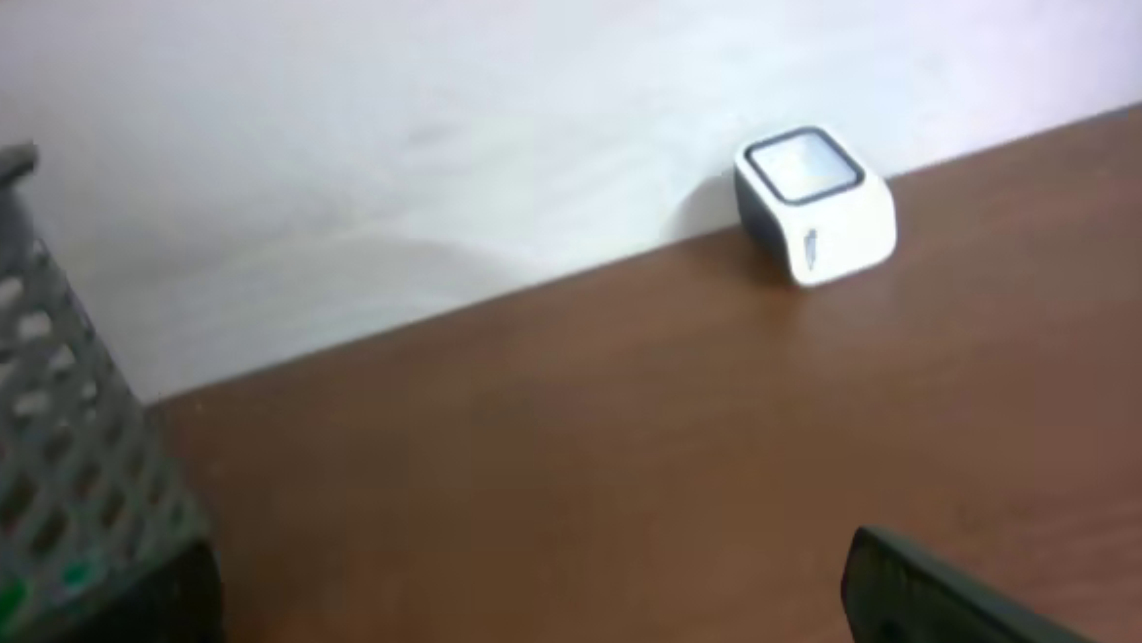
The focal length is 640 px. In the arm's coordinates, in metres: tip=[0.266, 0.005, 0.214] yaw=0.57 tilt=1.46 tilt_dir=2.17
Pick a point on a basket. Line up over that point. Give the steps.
Basket: at (6, 477)
Spot straight below the gripper: below the picture
Error right in the picture ≈ -0.249 m
Error up in the picture ≈ 0.134 m
Picture right, in the arm's axes = (cos(yaw), sin(yaw)) = (cos(0.57), sin(0.57)) = (0.842, 0.540)
Picture up, in the arm's axes = (-sin(yaw), cos(yaw)) = (-0.540, 0.842)
Move = error right × picture right + error up × picture up = -0.249 × (0.842, 0.540) + 0.134 × (-0.540, 0.842) = (-0.282, -0.022) m
New position = tip + move = (0.266, 0.005) + (-0.282, -0.022) = (-0.016, -0.017) m
Distance to move = √((-0.282)² + (-0.022)²) = 0.283 m
Lined up already (within 0.02 m)? 0.283 ≥ 0.02, so no
